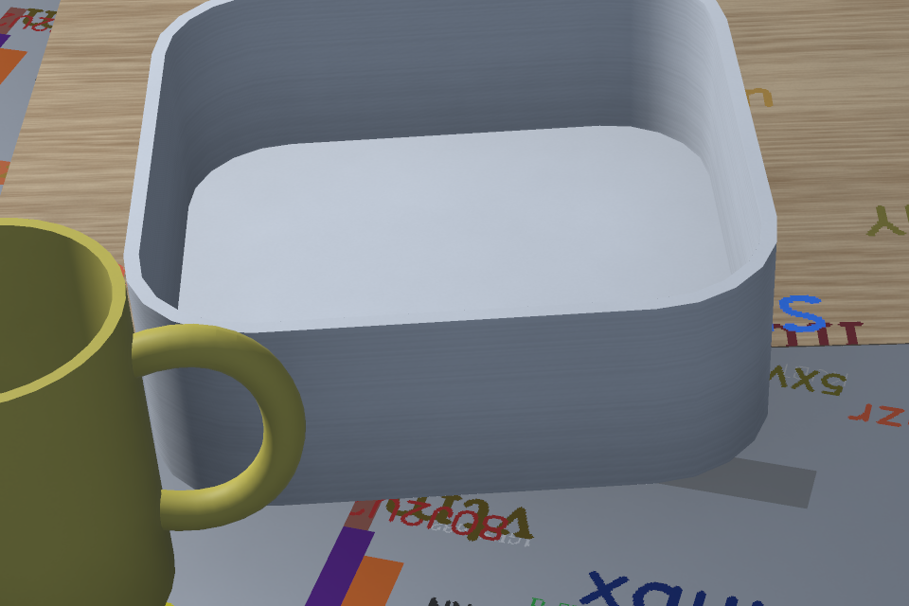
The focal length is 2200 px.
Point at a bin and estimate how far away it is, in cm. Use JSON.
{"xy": [451, 214], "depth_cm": 65.2}
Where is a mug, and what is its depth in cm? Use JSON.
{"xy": [98, 432], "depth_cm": 48.7}
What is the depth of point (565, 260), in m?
0.631
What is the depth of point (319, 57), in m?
0.666
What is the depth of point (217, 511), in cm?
52.7
